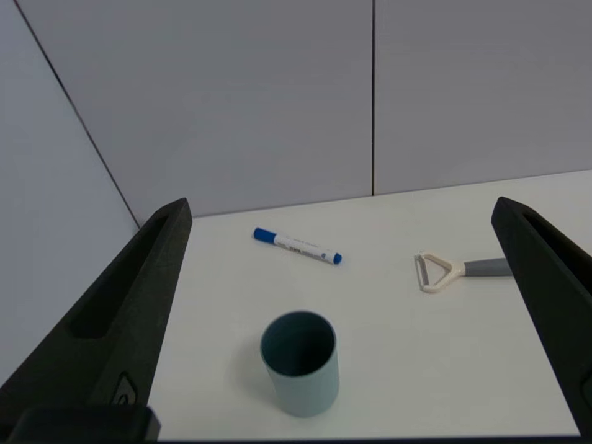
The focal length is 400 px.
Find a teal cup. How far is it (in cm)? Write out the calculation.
Pixel: (298, 338)
Edge pixels: (296, 312), (303, 416)
Size in the image = √((303 - 296)² + (416 - 312)²) = 104 px
True size ≈ 11.1 cm
Depth = focal length · true size / size in the image = 400 · 11.1 / 104 = 42.7 cm
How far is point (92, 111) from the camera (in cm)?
53.2
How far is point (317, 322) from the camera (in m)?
0.40
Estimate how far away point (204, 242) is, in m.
0.64
